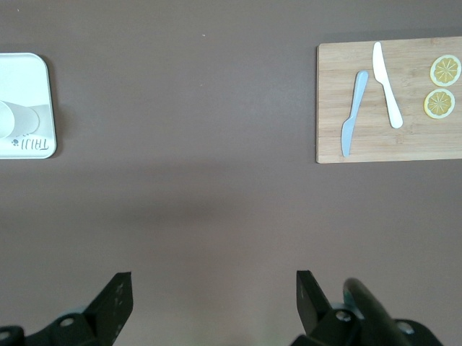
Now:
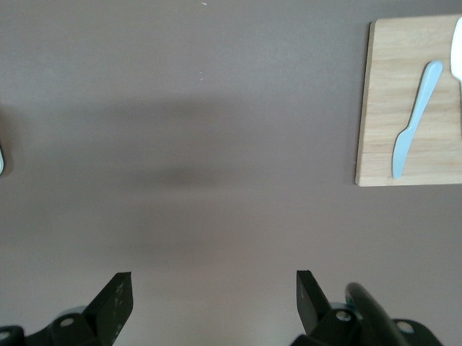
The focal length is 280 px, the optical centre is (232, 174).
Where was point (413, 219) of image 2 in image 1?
[365, 191]
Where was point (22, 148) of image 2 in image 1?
[72, 136]
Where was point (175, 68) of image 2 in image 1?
[184, 78]
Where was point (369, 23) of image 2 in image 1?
[316, 47]
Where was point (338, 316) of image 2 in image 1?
on the gripper
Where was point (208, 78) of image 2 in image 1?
[206, 84]
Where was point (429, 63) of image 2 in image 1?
[359, 72]
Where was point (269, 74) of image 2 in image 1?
[249, 82]
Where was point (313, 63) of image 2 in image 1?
[279, 73]
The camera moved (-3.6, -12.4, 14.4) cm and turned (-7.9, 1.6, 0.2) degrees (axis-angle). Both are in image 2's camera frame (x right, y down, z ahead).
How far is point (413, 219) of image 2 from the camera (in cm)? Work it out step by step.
In image 1: (365, 191)
Lens distortion: small
Corrected for the turn = (365, 191) rotated by (7.9, -1.6, -0.2) degrees = (356, 152)
Shift in y = 152 − 219 = -67 px
Pixels from centre = 152 − 174 = -22 px
Depth = (focal length × move down − pixels from centre × move ahead) ÷ shift = (280 × (-12.4) − (-22) × 14.4) ÷ (-67) = (-3472 − (-316.8)) ÷ (-67) = -3155.2 ÷ (-67) = 47.1 cm
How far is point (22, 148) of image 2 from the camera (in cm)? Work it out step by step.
In image 1: (72, 136)
Lens distortion: small
Corrected for the turn = (72, 136) rotated by (7.9, -1.6, -0.2) degrees = (56, 95)
Shift in y = 95 − 148 = -53 px
Pixels from centre = 95 − 174 = -79 px
Depth = (focal length × move down − pixels from centre × move ahead) ÷ shift = (280 × (-12.4) − (-79) × 14.4) ÷ (-53) = (-3472 − (-1137.6)) ÷ (-53) = -2334.4 ÷ (-53) = 44.0 cm
